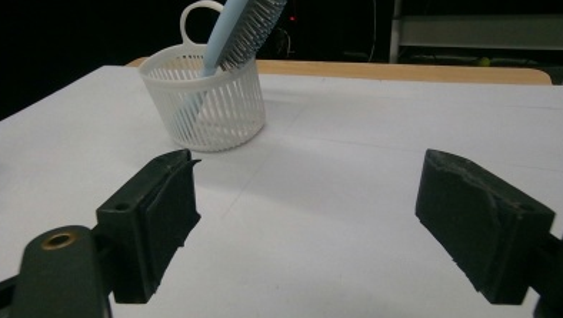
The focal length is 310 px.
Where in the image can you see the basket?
(209,106)

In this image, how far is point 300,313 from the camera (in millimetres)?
202

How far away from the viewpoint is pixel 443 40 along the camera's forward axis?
1498mm

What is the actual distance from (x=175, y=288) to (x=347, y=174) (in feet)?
0.580

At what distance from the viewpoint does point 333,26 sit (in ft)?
5.369

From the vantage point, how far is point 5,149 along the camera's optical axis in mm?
444

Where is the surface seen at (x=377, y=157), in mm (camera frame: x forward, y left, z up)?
(308, -95, 1)

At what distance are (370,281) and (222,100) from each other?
0.697 ft

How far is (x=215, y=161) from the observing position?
1.127 ft

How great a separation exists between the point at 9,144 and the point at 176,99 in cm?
32.9

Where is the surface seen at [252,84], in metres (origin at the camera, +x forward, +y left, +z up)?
(0.330, 0.031, 0.079)

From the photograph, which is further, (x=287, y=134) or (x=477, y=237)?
(x=287, y=134)

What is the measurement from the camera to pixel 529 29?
133.0cm

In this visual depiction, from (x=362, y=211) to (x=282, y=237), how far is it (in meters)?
0.070

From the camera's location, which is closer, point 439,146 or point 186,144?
point 439,146

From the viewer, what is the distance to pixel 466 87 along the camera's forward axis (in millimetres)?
383

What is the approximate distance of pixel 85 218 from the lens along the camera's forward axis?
0.997 ft

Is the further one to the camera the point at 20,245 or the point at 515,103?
the point at 515,103

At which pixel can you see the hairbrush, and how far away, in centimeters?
[246, 17], 26.3 centimeters
